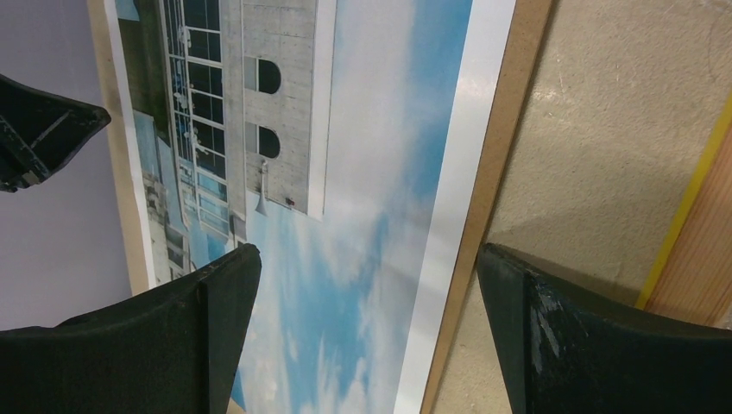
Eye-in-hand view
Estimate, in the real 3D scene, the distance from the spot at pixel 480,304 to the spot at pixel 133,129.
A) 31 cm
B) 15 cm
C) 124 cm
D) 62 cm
A
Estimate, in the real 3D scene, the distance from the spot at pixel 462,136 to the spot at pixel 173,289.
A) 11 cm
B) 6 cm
A
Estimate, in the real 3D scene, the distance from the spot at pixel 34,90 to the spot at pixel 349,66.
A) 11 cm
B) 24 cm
B
